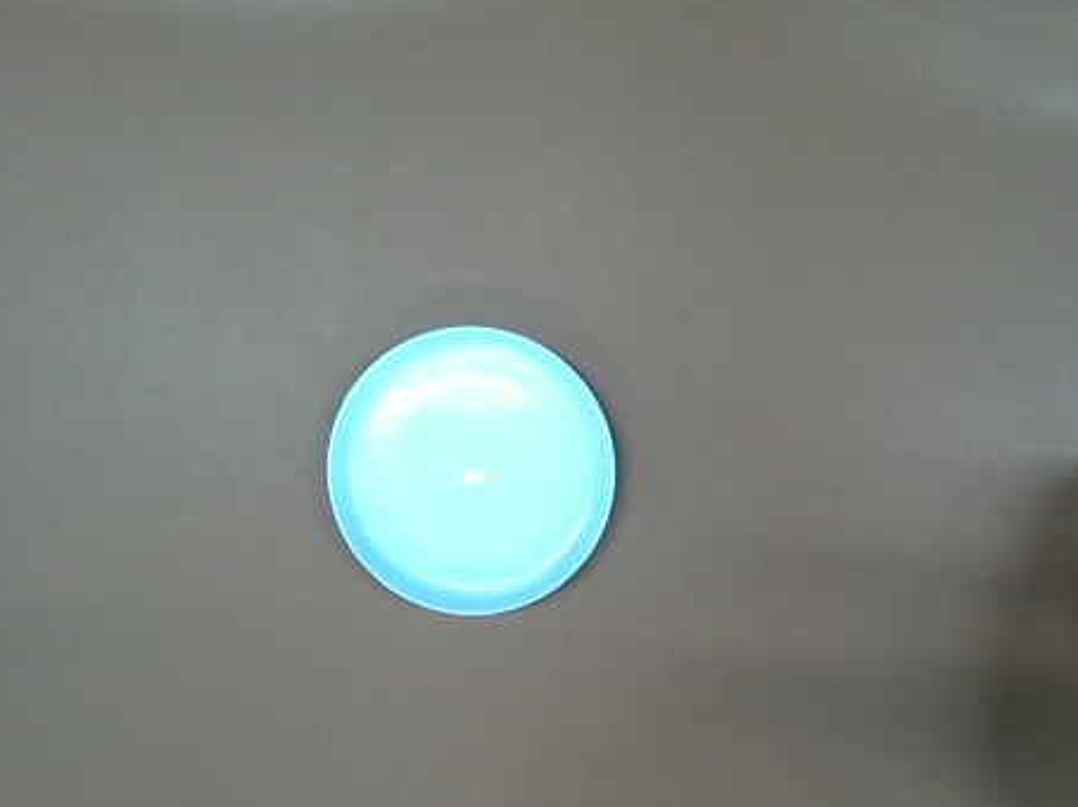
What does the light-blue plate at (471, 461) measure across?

18.6cm

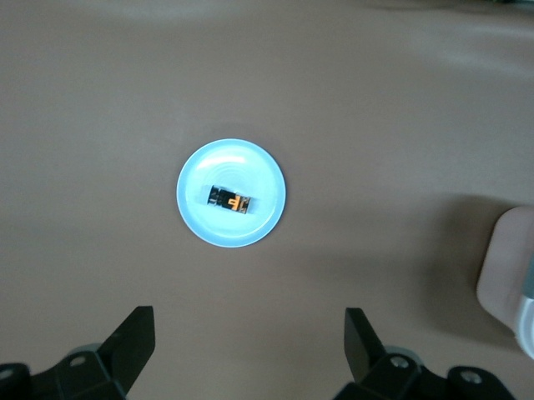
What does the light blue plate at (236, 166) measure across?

18.7cm

